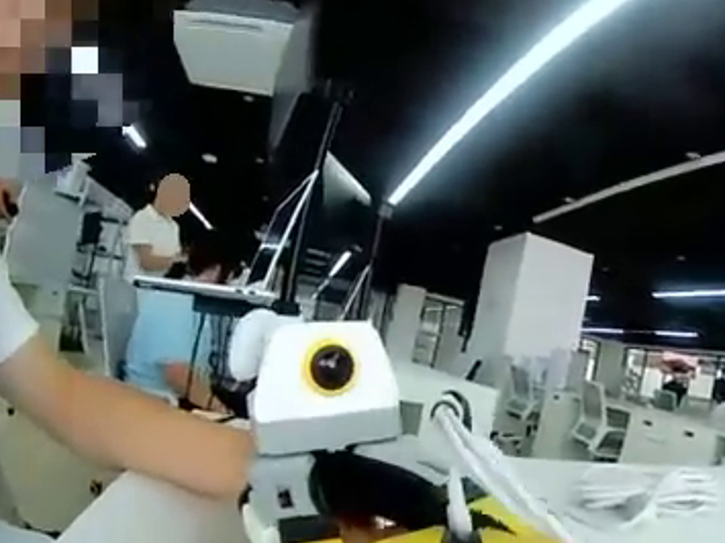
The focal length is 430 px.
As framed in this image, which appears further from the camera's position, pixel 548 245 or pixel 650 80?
pixel 548 245

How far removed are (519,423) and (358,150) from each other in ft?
10.97

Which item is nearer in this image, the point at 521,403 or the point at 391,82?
the point at 391,82

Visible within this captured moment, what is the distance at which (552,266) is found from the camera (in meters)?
4.81

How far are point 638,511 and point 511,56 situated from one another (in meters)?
2.85

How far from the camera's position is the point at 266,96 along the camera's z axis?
11.982 feet

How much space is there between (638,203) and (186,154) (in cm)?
528.9

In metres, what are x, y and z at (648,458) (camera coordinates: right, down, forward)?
(1.835, 1.191, 2.153)

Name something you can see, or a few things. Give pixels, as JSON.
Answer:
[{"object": "thin white cable", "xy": [487, 454]}]

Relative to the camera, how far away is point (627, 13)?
1.76 metres

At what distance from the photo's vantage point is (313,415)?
0.21 metres

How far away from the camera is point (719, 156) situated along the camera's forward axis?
7.485ft

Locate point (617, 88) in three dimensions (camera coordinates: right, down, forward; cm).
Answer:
(162.1, -134.2, 238.4)

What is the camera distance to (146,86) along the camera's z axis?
11.819 ft

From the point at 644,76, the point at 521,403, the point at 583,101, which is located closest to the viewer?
the point at 644,76

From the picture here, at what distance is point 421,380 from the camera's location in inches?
83.08

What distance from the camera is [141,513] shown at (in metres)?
0.24

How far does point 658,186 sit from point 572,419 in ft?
7.52
